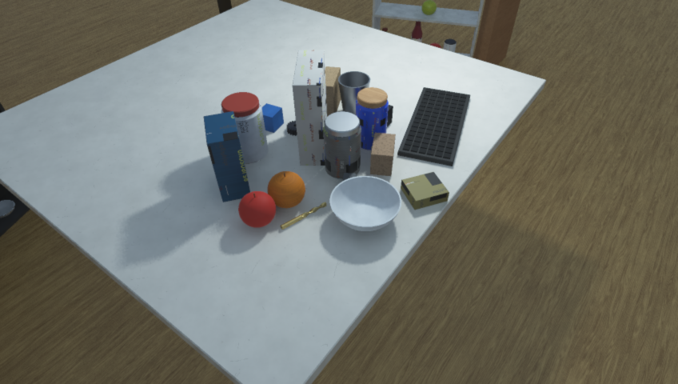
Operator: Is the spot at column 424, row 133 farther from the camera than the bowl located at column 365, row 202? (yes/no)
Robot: yes
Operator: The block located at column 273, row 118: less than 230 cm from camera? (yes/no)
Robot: yes
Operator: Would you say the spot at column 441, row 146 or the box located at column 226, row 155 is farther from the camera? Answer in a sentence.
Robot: Between the spot at column 441, row 146 and the box located at column 226, row 155, the greater distance from the camera belongs to the spot at column 441, row 146.
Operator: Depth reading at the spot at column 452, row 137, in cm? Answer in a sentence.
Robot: The spot at column 452, row 137 sits 108.1 cm from the camera.
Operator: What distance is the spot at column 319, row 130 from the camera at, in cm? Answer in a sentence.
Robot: The spot at column 319, row 130 has a depth from the camera of 96.8 cm.
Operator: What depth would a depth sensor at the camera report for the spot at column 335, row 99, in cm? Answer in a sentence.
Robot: The range from the camera to the spot at column 335, row 99 is 115.1 cm.
